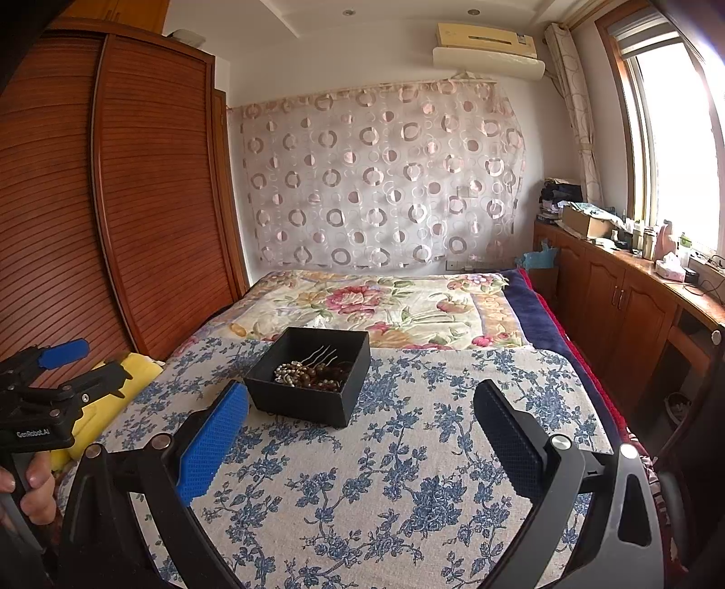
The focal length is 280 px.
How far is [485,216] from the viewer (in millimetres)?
1912

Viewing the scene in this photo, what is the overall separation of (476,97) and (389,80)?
2.215ft

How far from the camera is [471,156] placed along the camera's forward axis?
68.73 inches

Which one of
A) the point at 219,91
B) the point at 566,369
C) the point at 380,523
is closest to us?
the point at 380,523

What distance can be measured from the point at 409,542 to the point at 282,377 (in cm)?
26.7

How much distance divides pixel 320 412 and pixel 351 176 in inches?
79.07

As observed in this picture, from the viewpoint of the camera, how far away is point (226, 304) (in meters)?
1.379

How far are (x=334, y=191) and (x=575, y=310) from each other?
190.5 centimetres

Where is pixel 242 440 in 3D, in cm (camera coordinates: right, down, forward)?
(-14.2, 16.1, 28.5)

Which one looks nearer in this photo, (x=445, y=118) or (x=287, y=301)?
(x=287, y=301)

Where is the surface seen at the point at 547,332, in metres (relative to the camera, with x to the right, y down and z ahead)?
(0.702, 0.101, 0.884)

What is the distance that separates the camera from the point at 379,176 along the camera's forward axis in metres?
1.943

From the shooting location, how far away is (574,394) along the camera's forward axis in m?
0.280

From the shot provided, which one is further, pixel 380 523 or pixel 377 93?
pixel 377 93

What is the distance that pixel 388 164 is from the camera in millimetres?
1893

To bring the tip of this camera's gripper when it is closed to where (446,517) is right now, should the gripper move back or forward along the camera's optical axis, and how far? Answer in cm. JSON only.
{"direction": "forward", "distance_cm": 5.5}

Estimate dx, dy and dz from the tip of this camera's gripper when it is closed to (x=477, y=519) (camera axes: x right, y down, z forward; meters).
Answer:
(0.101, 0.152, 0.047)

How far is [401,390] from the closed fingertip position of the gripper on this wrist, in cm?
23.7

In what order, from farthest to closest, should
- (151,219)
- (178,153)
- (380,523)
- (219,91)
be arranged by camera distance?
(219,91)
(178,153)
(151,219)
(380,523)

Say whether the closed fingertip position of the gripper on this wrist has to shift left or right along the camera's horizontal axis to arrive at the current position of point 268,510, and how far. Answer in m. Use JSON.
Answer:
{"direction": "left", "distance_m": 0.089}

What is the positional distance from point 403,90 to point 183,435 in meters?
2.288

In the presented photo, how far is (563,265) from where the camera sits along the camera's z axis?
1.479 meters

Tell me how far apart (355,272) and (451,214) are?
90.4 centimetres

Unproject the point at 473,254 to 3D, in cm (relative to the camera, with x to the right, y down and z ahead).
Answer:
(88.3, -40.2, 204.7)

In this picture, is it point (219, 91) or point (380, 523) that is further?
point (219, 91)

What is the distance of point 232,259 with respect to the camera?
1.417 metres

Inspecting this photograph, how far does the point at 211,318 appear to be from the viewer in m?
1.202
